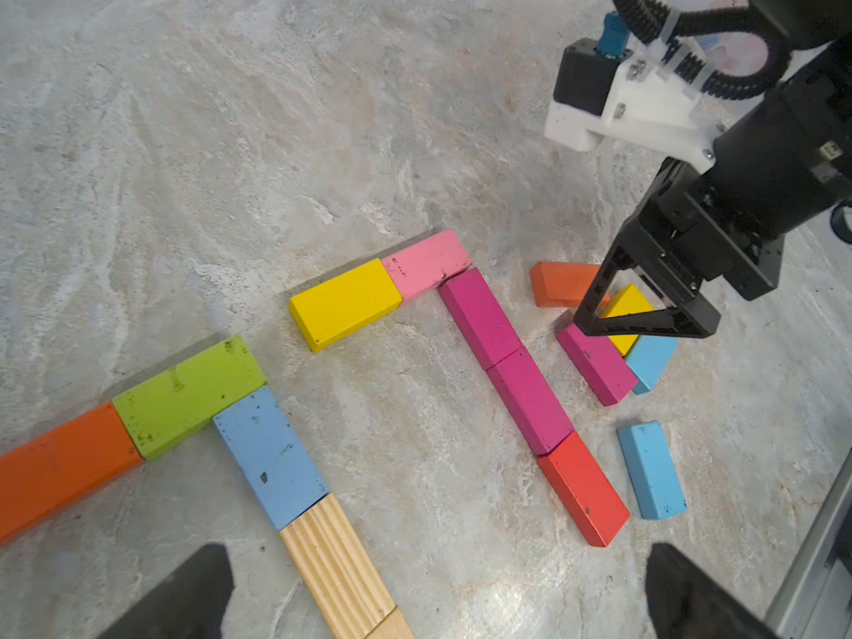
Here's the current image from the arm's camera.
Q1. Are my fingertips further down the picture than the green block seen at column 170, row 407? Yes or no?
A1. Yes.

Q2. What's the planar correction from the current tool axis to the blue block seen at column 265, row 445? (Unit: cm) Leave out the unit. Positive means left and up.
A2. [8.3, -5.8]

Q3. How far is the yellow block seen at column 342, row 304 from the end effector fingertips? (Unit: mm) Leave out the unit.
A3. 169

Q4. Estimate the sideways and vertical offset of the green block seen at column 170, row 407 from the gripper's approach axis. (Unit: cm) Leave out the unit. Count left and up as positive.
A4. [12.3, -3.8]

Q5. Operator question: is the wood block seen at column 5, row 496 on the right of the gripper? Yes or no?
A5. No.

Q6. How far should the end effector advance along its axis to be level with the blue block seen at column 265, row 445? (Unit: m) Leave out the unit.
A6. 0.096

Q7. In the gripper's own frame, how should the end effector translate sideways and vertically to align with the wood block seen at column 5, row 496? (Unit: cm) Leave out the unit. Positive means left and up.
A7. [16.9, -4.8]

